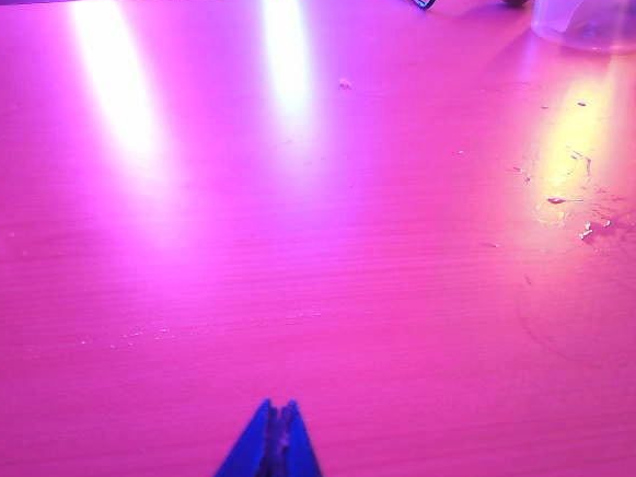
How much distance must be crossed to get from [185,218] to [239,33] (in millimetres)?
385

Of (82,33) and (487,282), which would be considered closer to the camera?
(487,282)

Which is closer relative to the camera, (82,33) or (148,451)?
(148,451)

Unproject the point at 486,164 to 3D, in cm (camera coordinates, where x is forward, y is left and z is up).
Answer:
(37.5, -12.8, 5.6)

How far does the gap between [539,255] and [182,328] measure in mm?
208

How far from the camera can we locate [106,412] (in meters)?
0.226

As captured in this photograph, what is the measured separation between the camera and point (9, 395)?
235 millimetres

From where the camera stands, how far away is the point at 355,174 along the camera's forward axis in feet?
1.213

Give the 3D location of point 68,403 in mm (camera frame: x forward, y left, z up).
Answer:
(230, 113, -75)

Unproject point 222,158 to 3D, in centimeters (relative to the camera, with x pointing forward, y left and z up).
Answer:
(39.5, 7.6, 6.4)

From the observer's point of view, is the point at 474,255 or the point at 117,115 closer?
the point at 474,255

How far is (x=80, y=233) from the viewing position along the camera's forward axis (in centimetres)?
32.5

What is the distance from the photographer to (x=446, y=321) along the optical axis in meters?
0.259

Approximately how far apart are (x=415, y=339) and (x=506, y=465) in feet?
0.226

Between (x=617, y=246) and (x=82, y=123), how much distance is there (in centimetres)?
43.2

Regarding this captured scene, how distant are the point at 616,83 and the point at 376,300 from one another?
0.380 metres

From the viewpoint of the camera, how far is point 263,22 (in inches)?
25.94

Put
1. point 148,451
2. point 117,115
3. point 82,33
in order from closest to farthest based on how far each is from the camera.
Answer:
1. point 148,451
2. point 117,115
3. point 82,33

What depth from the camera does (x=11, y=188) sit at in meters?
0.370

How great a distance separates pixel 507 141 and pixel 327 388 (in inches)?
10.66

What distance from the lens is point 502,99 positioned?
0.461 m

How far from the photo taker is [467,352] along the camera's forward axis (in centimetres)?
24.4

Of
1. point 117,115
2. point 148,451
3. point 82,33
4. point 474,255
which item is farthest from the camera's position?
point 82,33
